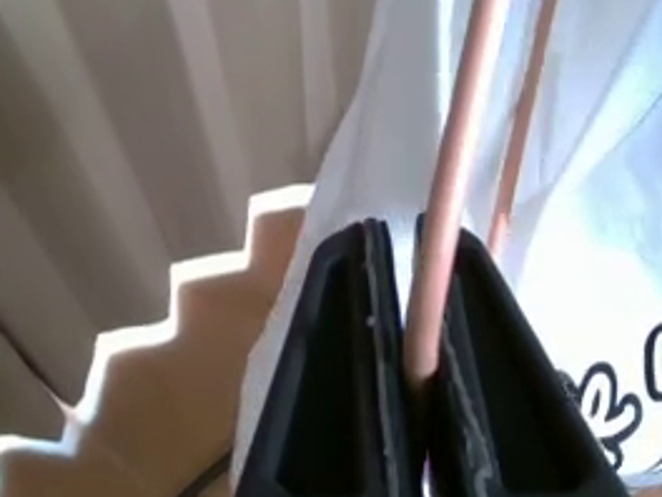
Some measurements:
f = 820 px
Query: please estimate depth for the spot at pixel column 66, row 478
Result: approximately 1289 millimetres
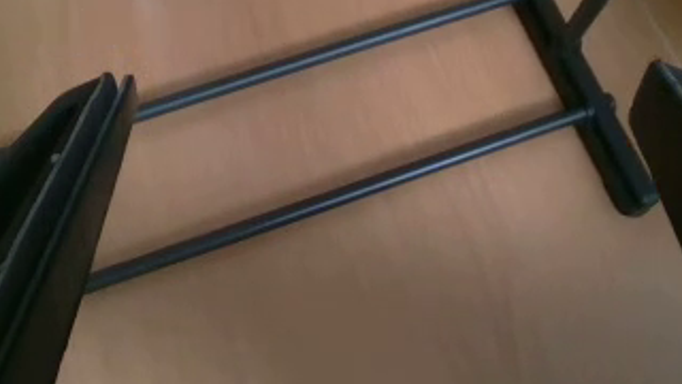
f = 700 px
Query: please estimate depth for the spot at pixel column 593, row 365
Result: approximately 718 millimetres
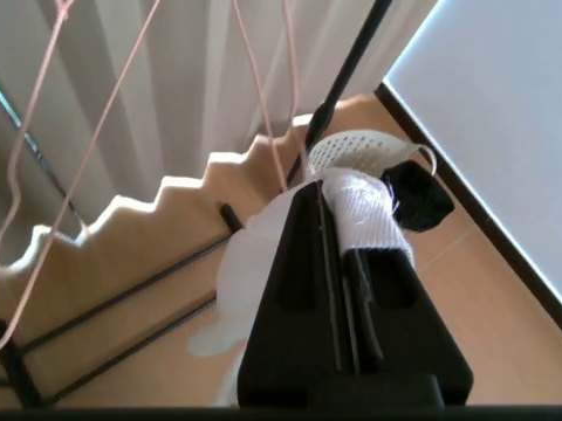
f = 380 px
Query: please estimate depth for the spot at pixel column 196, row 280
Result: approximately 1305 millimetres
